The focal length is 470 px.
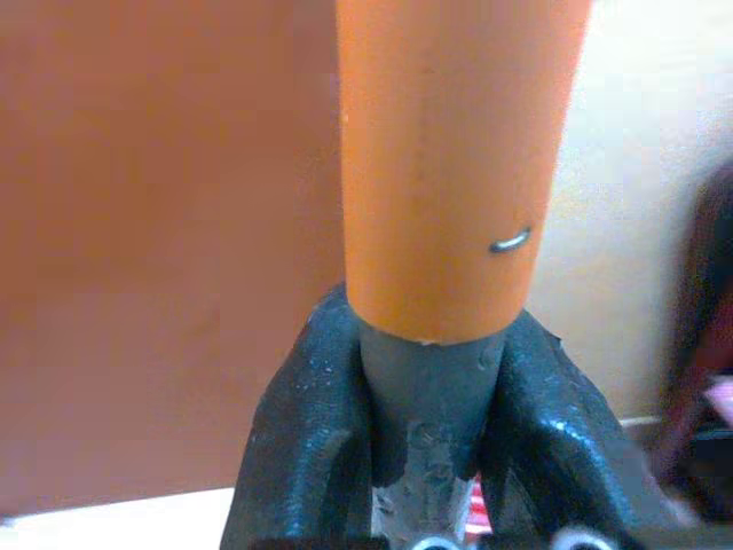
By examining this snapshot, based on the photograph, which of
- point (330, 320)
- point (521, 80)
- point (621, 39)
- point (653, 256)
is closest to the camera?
point (521, 80)

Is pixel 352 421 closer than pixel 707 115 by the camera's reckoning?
Yes

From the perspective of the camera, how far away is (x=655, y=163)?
65.3 centimetres

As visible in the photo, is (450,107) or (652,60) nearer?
(450,107)

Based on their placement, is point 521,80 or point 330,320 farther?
point 330,320

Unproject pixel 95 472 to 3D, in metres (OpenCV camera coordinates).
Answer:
(-0.503, 0.358, 0.844)

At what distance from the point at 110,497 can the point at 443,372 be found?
3.466ft

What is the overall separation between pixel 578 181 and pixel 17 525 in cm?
115.3

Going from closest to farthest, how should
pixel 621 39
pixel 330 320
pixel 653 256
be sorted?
pixel 330 320 → pixel 621 39 → pixel 653 256

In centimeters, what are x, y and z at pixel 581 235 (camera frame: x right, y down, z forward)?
(31.8, -6.1, 70.9)

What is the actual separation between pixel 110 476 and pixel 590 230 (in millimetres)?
934

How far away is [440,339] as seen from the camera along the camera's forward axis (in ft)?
0.191

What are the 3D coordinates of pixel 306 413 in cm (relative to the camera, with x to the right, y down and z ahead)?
(-0.9, 1.8, 6.1)

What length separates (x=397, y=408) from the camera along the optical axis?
0.066m

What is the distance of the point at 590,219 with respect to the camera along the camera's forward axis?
27.30 inches

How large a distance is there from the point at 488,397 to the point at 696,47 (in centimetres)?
69.9

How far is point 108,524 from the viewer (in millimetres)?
877

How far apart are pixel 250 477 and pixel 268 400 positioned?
0.035 ft

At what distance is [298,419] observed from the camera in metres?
0.060

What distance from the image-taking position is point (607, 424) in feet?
0.198

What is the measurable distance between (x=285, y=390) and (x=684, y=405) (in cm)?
89.9

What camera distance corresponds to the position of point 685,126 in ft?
2.057

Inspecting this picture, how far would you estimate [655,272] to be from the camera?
0.782m
